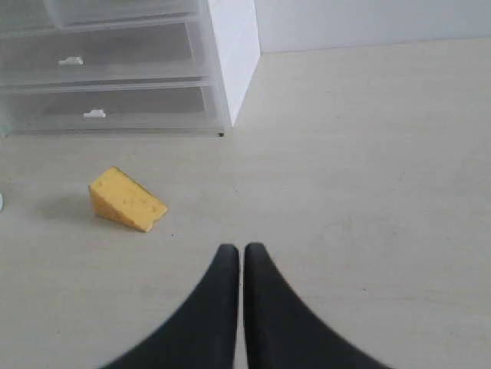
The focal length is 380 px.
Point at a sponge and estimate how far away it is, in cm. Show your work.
Location: (126, 200)
Edges: (93, 181), (153, 224)
Span in the image = √((153 - 93)² + (224 - 181)²) = 74 px
Actual span ≈ 6.9 cm
Depth = focal length × actual span / span in the image = 380 × 6.9 / 74 = 35.4 cm
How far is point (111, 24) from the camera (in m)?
0.424
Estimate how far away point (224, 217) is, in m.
0.367
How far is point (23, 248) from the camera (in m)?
0.373
